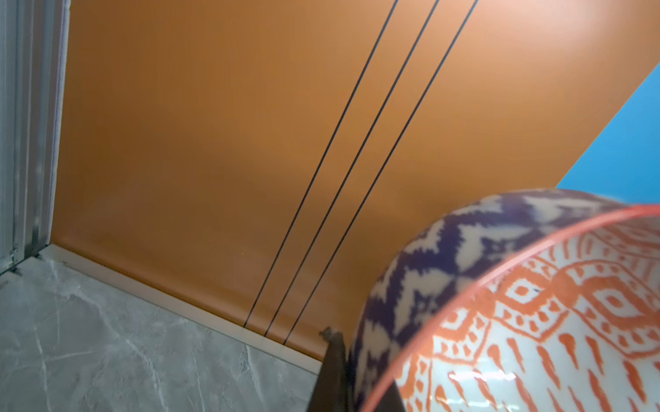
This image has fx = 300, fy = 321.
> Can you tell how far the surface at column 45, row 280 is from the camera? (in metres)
0.443 m
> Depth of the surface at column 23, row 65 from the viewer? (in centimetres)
35.4 cm
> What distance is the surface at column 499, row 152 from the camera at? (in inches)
13.5 in
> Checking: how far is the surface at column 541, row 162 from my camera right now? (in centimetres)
34.2 cm
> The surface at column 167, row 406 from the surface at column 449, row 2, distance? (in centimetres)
53.8 cm
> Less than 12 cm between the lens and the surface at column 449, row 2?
no
